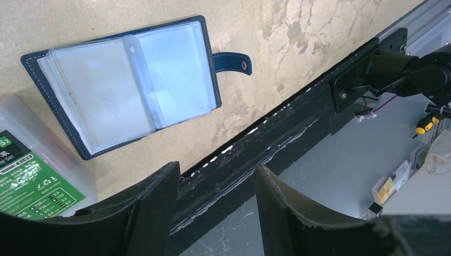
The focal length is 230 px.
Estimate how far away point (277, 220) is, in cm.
8.7
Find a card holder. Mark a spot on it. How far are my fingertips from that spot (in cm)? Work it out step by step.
Where the fingertips would meet: at (216, 167), depth: about 14.8 cm
Card holder: at (127, 82), depth: about 22.0 cm
Ahead = object depth - fingertip depth = 22.0 - 14.8 = 7.2 cm
Right of the fingertips: about -9.0 cm
Down from the fingertips: about -6.9 cm
Straight-line distance = sqrt(ahead^2 + right^2 + down^2) = sqrt(7.2^2 + (-9.0)^2 + (-6.9)^2) = 13.4 cm
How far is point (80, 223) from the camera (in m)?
0.05
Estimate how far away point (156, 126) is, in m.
0.25
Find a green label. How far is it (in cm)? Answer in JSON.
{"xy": [38, 194], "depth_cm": 17.9}
